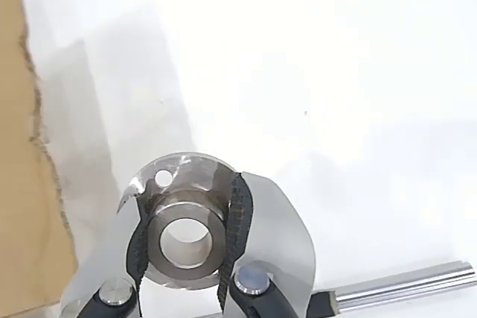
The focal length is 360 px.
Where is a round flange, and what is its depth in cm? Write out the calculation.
Position in the image: (183, 186)
Endpoints: (164, 285), (183, 153)
Apparent span = sqrt((183 - 164)^2 + (285 - 153)^2) = 133 px
Real span: about 4.5 cm
Depth = focal length * real span / apparent span = 360 * 4.5 / 133 = 12.2 cm
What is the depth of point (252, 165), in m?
0.291
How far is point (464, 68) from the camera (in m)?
0.235
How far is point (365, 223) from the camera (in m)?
0.257
